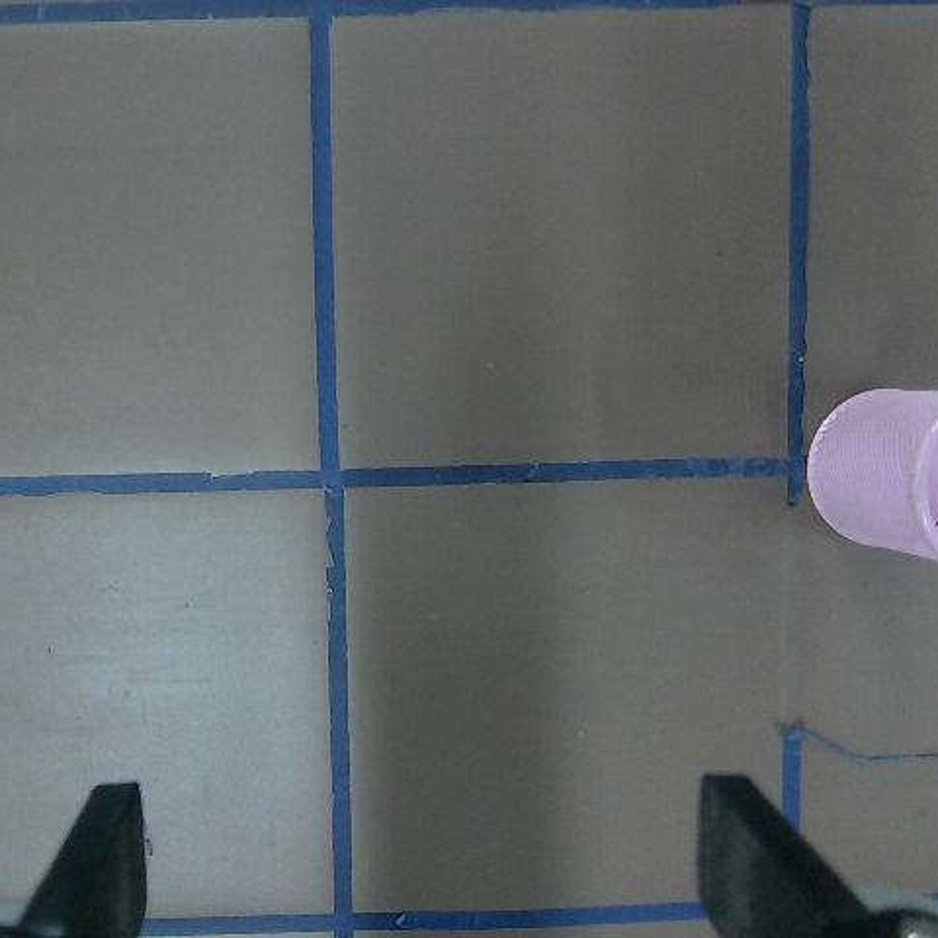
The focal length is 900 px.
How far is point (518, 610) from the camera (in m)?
0.476
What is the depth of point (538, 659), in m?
0.477
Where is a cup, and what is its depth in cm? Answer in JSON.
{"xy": [890, 448], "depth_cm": 40.0}
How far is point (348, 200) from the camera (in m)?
0.462
